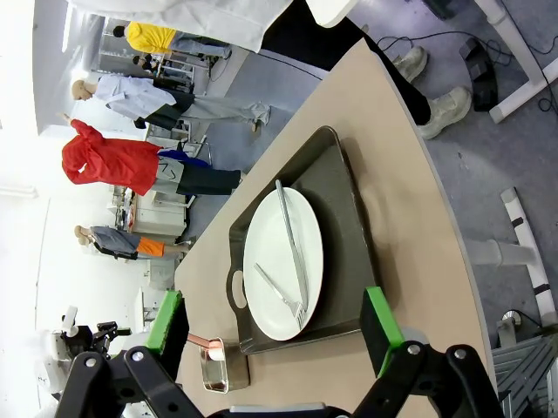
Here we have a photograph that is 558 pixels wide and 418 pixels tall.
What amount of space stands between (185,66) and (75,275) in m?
3.998

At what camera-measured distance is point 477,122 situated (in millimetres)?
1022

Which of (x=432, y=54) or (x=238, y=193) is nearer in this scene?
(x=238, y=193)

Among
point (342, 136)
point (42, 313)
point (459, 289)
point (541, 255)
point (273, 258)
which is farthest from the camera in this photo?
point (42, 313)

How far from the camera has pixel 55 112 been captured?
3.986 meters

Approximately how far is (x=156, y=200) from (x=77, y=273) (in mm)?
2149

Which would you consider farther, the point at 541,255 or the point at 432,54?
the point at 432,54

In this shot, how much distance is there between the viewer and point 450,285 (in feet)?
0.922

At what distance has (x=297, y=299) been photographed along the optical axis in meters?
0.485

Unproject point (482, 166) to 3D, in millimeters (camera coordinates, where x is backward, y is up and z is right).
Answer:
(-1001, 179, 751)

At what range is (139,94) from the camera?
2139mm

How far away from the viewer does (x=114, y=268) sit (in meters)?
5.155

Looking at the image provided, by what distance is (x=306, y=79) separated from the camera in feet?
6.958

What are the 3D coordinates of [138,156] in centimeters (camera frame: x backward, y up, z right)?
(-234.8, 47.1, -114.1)

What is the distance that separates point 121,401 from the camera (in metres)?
0.088

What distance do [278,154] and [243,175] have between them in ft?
7.537

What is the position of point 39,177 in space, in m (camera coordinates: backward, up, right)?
(-4.499, 0.676, -4.312)

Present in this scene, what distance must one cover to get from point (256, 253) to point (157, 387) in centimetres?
53.8

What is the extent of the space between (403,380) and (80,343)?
790 mm

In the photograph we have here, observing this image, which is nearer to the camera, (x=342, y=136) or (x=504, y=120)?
(x=342, y=136)

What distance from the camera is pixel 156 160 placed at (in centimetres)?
244.7

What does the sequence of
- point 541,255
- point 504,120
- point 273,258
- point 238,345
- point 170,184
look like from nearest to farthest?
point 273,258 → point 238,345 → point 541,255 → point 504,120 → point 170,184

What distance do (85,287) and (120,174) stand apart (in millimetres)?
3645
